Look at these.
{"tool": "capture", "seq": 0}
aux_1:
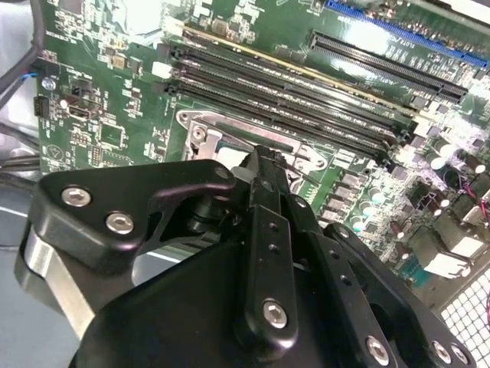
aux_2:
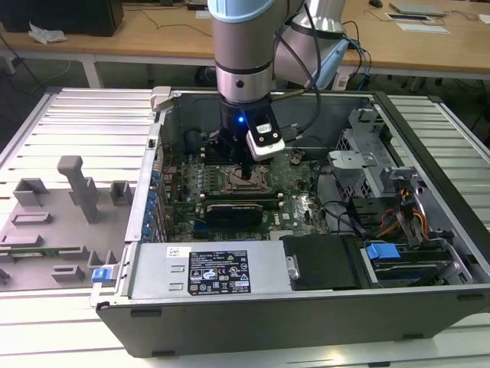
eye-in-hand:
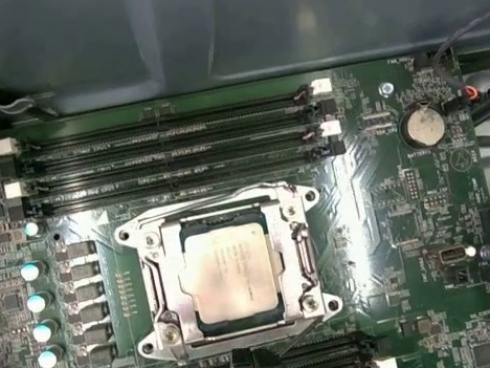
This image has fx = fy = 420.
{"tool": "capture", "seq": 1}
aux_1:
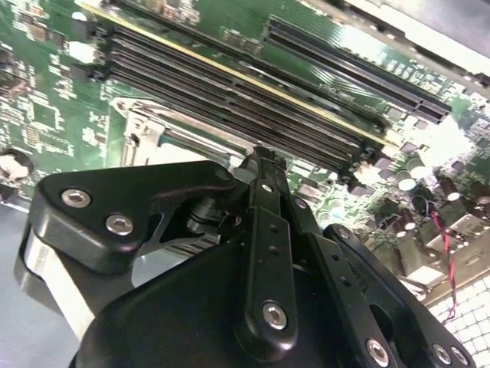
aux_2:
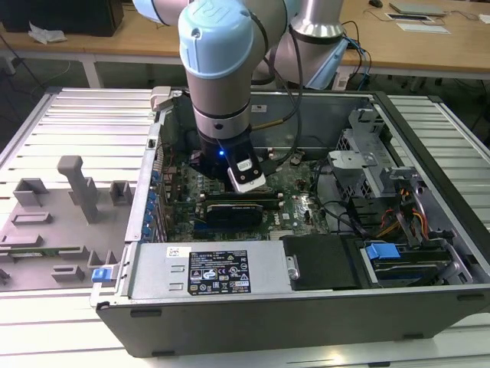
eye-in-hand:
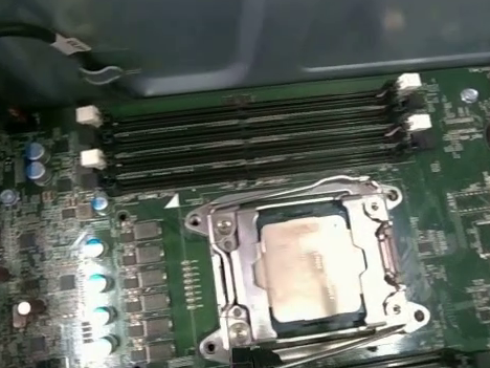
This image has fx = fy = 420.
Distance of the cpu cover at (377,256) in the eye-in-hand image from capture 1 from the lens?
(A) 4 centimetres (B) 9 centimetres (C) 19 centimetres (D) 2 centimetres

(C) 19 centimetres

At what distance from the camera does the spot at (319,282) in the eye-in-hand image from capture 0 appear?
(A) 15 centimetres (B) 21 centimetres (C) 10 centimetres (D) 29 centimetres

(B) 21 centimetres

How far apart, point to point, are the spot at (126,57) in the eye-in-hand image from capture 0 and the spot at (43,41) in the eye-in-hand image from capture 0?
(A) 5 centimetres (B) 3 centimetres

(B) 3 centimetres

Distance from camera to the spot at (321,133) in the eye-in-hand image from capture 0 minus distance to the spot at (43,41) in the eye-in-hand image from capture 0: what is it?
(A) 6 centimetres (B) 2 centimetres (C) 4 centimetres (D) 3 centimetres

(A) 6 centimetres

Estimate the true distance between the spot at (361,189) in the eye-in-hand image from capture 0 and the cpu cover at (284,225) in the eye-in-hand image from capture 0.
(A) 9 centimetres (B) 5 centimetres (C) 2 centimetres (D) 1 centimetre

(B) 5 centimetres

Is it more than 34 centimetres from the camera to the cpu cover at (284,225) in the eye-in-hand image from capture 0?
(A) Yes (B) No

(B) No

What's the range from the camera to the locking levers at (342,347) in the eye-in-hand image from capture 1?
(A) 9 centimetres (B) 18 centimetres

(B) 18 centimetres

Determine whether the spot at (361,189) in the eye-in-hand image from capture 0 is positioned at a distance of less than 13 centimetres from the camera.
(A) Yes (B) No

(B) No

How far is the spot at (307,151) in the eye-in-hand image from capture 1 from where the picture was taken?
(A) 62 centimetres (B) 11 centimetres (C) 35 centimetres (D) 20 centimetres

(D) 20 centimetres

